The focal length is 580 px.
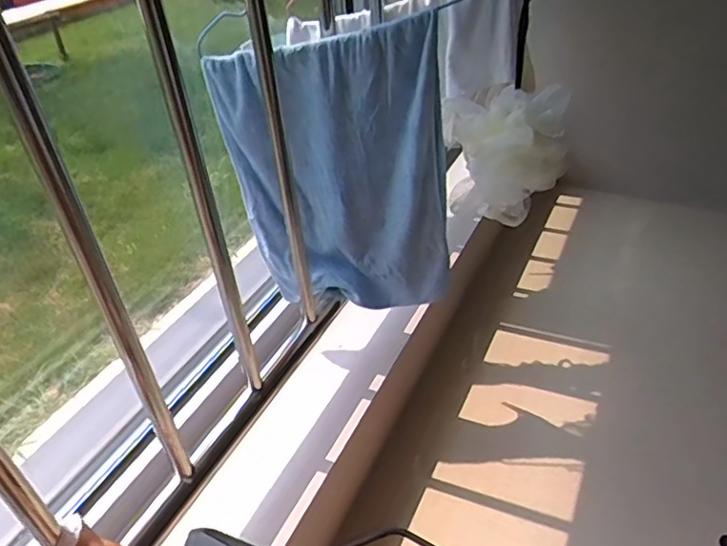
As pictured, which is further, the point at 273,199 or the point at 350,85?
the point at 273,199

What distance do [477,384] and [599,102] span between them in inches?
22.70

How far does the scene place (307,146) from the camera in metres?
0.704

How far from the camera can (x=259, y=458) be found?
0.860 m

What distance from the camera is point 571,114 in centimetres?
115.4

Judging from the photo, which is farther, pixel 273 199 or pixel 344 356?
pixel 344 356

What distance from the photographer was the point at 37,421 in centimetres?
196.5

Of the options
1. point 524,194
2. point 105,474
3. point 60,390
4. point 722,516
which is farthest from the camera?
point 60,390

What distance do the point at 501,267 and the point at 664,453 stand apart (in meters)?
0.471

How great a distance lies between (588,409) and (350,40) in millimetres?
707

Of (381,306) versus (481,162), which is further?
(381,306)

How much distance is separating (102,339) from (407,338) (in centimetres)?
167.7

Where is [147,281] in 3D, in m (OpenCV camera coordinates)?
(-0.926, 0.035, 2.474)

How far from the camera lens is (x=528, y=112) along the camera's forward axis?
0.651 m

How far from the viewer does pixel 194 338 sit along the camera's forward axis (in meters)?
1.361

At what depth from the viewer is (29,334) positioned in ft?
7.984

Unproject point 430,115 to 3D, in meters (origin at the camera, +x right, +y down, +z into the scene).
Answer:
(0.080, -0.186, 0.686)

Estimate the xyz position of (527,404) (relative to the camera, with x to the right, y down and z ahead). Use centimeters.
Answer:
(28.2, 22.6, 99.5)

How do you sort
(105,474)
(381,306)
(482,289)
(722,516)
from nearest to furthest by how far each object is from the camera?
(105,474)
(381,306)
(722,516)
(482,289)

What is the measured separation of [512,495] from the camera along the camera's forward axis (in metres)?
0.868

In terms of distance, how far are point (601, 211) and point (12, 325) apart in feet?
7.989

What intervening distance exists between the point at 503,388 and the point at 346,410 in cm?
35.4

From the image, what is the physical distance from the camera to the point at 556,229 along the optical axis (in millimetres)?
1402
